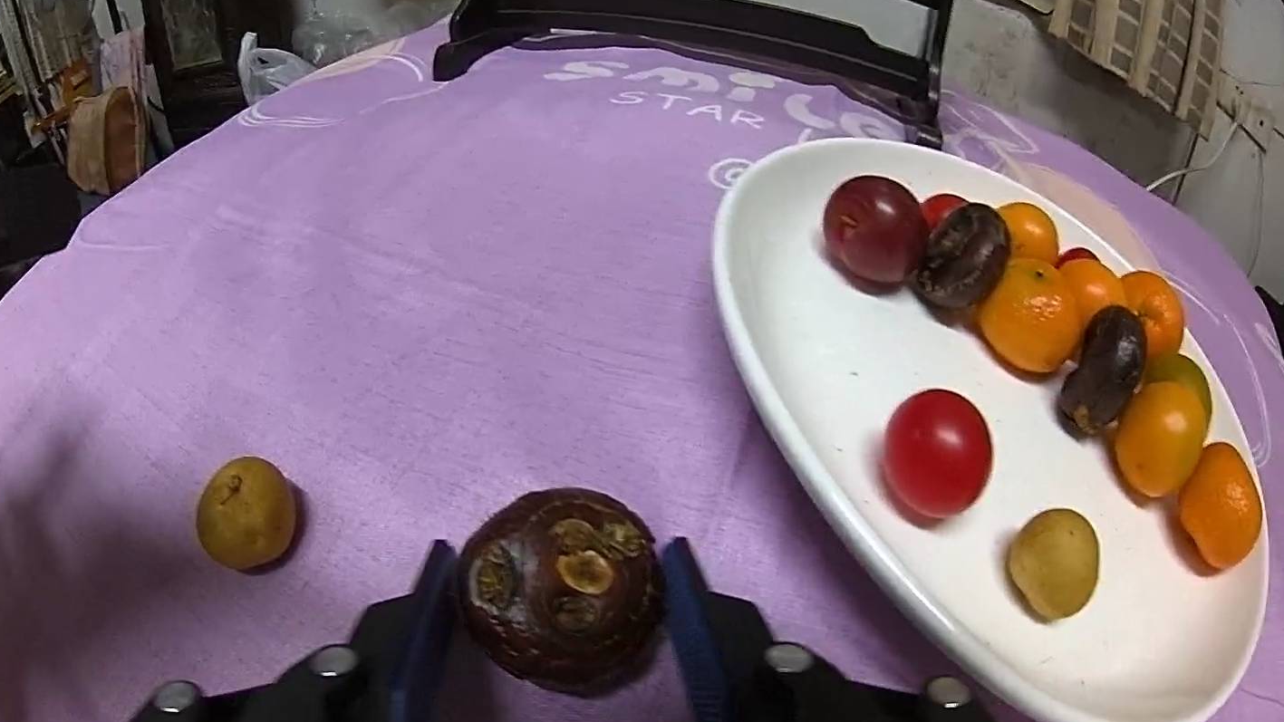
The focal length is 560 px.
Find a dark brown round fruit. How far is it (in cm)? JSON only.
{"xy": [564, 589], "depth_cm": 10.0}
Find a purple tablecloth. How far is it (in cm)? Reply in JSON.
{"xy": [434, 293], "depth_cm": 18.5}
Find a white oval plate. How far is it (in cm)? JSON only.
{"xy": [806, 366], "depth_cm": 14.9}
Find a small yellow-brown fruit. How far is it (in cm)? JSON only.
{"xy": [246, 514], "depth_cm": 11.4}
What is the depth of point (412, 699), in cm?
7.6
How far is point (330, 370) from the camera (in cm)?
16.5
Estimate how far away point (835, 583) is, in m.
0.116
